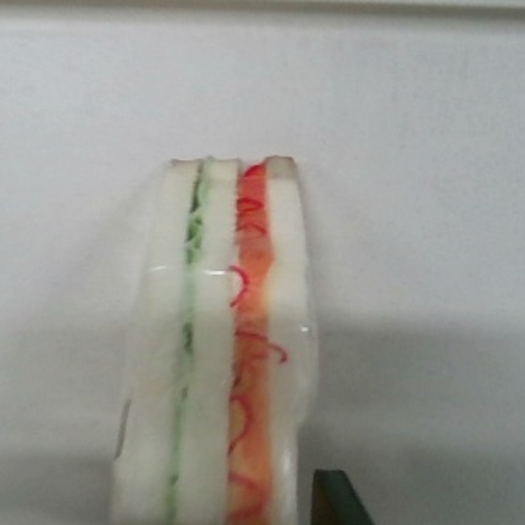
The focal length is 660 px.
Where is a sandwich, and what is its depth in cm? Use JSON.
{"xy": [212, 380], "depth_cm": 18.0}
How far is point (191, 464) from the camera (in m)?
0.17
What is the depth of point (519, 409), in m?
0.26
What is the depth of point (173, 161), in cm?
25.0
